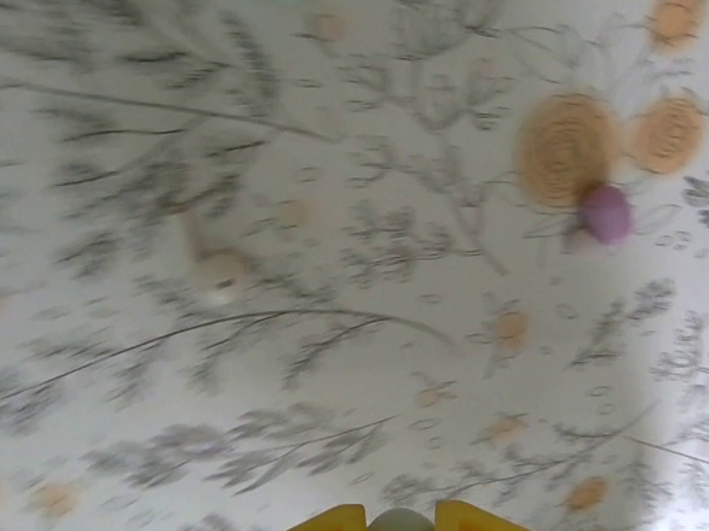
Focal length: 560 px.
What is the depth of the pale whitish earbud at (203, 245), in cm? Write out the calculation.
True size: about 3.3 cm
Edge pixels: (179, 208), (238, 300)
Size in pixels = sqrt((238 - 179)^2 + (300 - 208)^2) = 109 px
Distance from the camera = focal length * true size / size in pixels = 560 * 3.3 / 109 = 17.0 cm
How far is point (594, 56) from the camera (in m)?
0.180
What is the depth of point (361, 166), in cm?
17.5
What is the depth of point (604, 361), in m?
0.234
